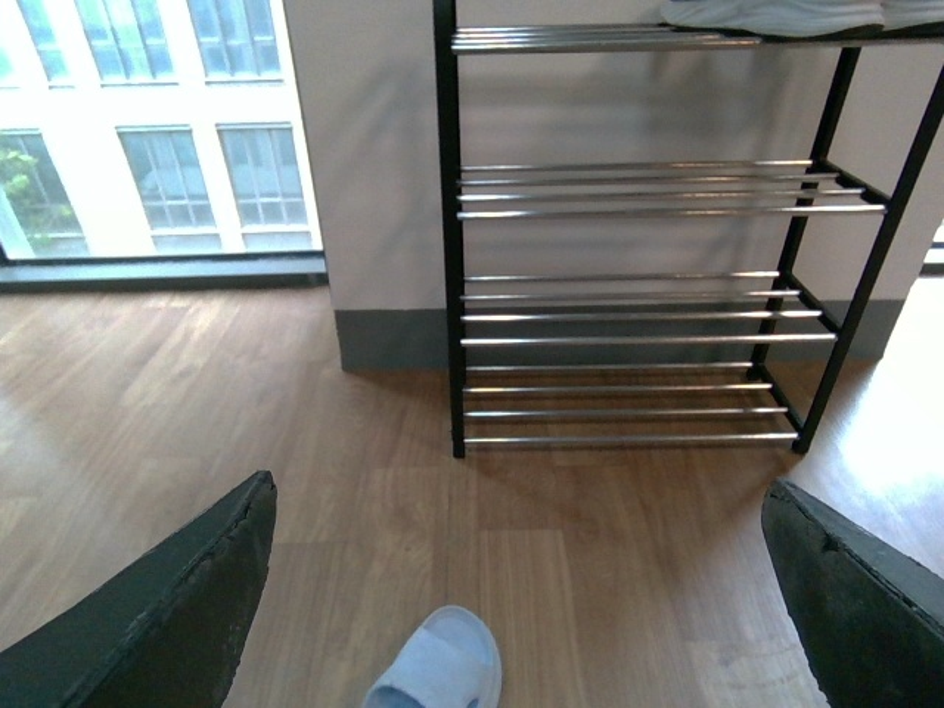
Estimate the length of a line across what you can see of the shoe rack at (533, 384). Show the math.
True span: about 48.2 cm
Opposite edges: (443, 228), (897, 228)
Span in pixels = 897 - 443 = 454 px
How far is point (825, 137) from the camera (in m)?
0.75
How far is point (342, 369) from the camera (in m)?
1.03
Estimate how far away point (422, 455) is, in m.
0.84
